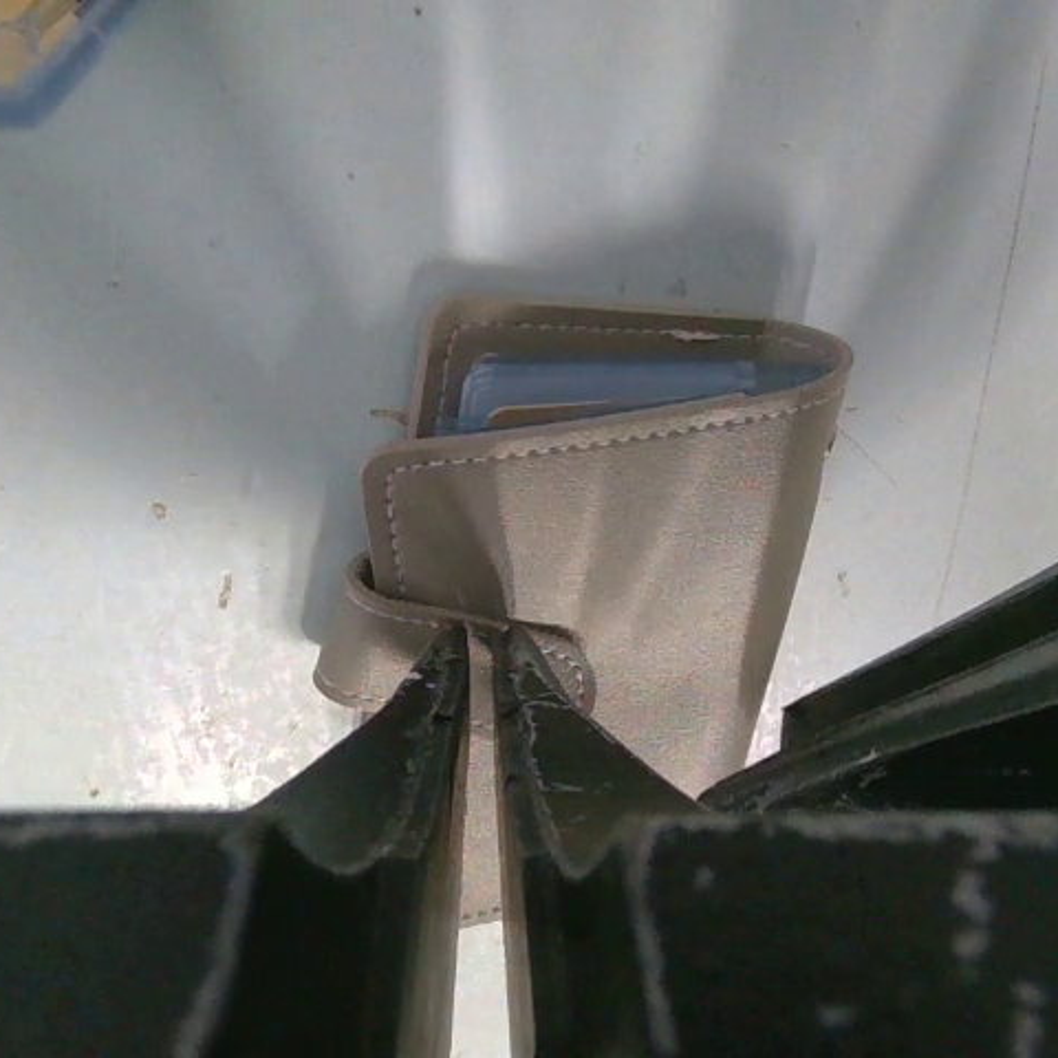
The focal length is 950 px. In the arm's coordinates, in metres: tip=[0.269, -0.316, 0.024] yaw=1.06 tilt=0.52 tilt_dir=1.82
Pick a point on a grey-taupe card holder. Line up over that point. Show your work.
Grey-taupe card holder: at (607, 527)
Where the gripper would land: (439, 595)
Gap right in the image ≈ 0.023 m
Gap up in the image ≈ 0.016 m
Image right, in the arm's axes = (cos(yaw), sin(yaw)) = (cos(1.06), sin(1.06)) = (0.489, 0.872)
Image up, in the arm's axes = (-sin(yaw), cos(yaw)) = (-0.872, 0.489)
Move = gap right × image right + gap up × image up = 0.023 × (0.489, 0.872) + 0.016 × (-0.872, 0.489) = (-0.003, 0.028) m
New position = tip + move = (0.269, -0.316) + (-0.003, 0.028) = (0.266, -0.288) m
Length of the move = √((-0.003)² + 0.028²) = 0.028 m
Already lined up (within 0.02 m)? 0.028 ≥ 0.02, so no
